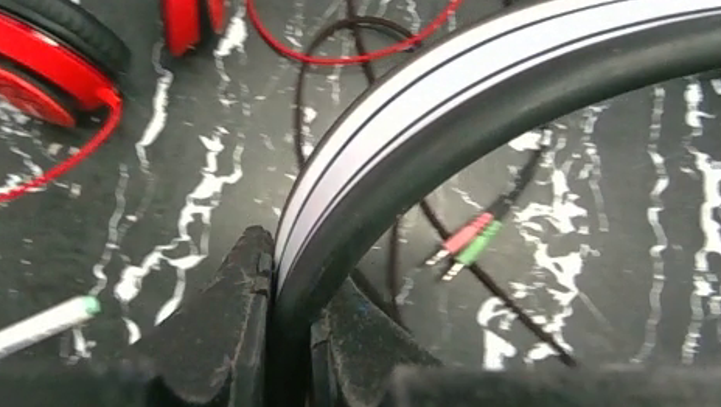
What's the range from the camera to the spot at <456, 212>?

roughly 419 millimeters

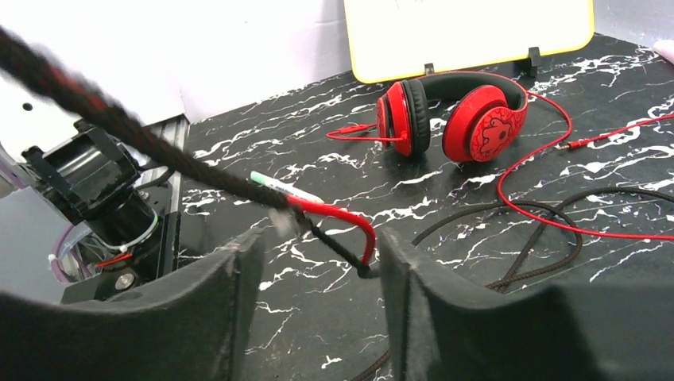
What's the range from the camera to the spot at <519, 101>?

roughly 401 millimeters

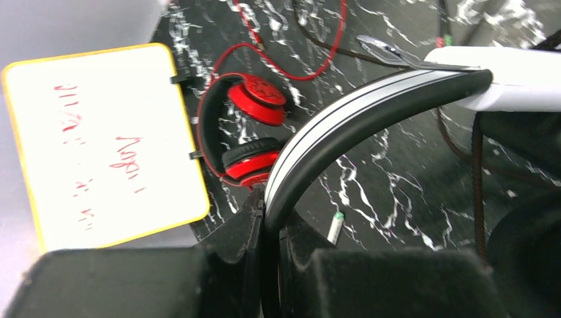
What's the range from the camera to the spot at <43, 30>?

roughly 522 millimeters

